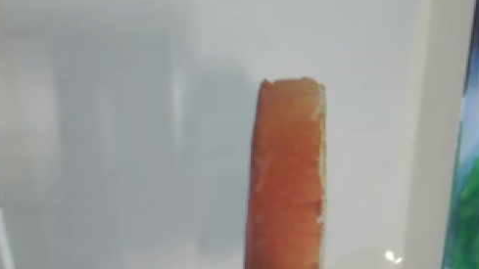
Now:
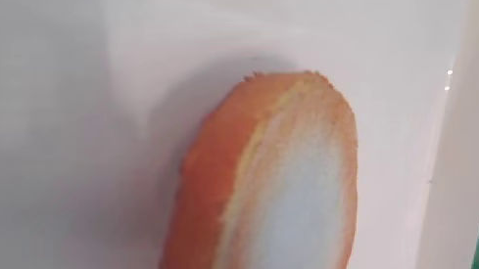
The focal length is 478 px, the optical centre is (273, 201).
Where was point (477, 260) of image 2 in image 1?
[461, 215]
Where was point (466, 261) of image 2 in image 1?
[444, 207]
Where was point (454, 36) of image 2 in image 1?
[419, 32]
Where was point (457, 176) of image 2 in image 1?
[432, 138]
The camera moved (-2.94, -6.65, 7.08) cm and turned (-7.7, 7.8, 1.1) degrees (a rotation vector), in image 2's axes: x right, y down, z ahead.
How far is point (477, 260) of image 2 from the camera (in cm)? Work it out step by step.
In image 1: (461, 215)
Lens distortion: small
Corrected for the turn = (461, 215) rotated by (7.7, -7.8, -1.1) degrees = (390, 148)
Parallax in y = 148 - 260 = -112 px
Pixels from centre = 148 - 201 = -53 px
Depth = (focal length * move down - pixels from centre * move ahead) / parallax = (478 * (-6.65) - (-53) * 7.08) / (-112) = (-3178.7 - (-375.24)) / (-112) = -2803.46 / (-112) = 25.0 cm
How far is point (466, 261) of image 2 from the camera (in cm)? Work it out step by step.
In image 1: (444, 207)
Lens distortion: small
Corrected for the turn = (444, 207) rotated by (7.7, -7.8, -1.1) degrees = (374, 141)
Parallax in y = 141 - 261 = -120 px
Pixels from centre = 141 - 201 = -60 px
Depth = (focal length * move down - pixels from centre * move ahead) / parallax = (478 * (-6.65) - (-60) * 7.08) / (-120) = (-3178.7 - (-424.8)) / (-120) = -2753.9 / (-120) = 22.9 cm
